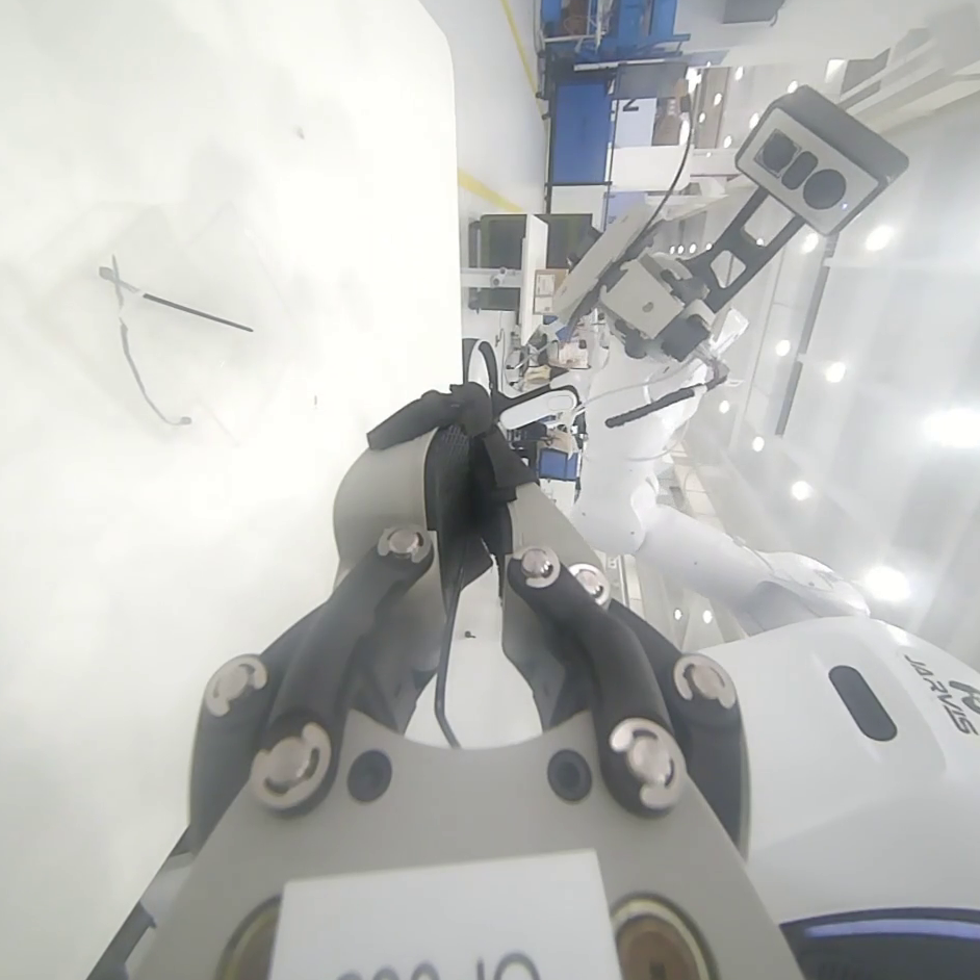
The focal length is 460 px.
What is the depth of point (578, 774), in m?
0.061
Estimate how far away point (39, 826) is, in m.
0.212
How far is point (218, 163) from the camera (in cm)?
28.8
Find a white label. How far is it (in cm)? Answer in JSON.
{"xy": [522, 927], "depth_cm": 4.7}
